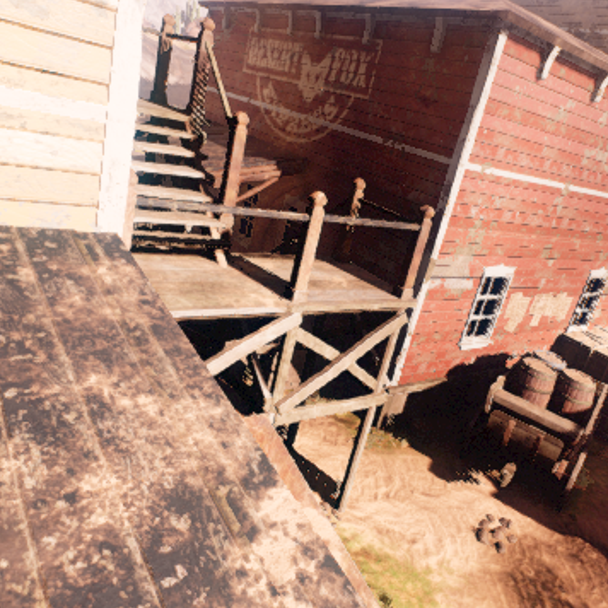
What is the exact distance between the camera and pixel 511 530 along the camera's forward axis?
834 centimetres

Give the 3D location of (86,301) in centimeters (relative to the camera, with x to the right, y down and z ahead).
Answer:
(-116, -1, 301)

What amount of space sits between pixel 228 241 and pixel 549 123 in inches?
243

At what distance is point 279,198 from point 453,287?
484 centimetres

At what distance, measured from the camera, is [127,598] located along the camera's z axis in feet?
5.42

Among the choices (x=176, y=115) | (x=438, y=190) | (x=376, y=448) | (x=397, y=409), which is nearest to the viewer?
(x=176, y=115)

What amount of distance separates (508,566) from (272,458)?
6.75 meters

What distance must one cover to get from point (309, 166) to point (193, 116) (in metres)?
4.70

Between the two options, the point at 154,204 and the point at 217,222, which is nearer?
the point at 154,204

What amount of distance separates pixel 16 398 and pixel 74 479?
49 centimetres

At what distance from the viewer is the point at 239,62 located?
13.8 m

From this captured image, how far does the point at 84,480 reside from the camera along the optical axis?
1983mm

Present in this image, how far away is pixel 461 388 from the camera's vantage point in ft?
37.3

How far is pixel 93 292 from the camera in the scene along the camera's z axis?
10.2 ft

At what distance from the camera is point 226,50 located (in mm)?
14402

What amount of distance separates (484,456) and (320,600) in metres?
9.04

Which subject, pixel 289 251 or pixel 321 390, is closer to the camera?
pixel 289 251

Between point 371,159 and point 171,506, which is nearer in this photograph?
point 171,506

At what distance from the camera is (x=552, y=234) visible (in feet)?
35.0

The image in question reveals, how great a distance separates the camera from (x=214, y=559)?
72.4 inches

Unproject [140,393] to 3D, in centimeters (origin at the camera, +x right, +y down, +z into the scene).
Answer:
(-71, 40, 247)

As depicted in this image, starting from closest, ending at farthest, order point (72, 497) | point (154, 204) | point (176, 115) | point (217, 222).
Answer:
point (72, 497)
point (154, 204)
point (217, 222)
point (176, 115)

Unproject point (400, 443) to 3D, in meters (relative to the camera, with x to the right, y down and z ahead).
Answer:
(1.80, 2.56, 9.97)
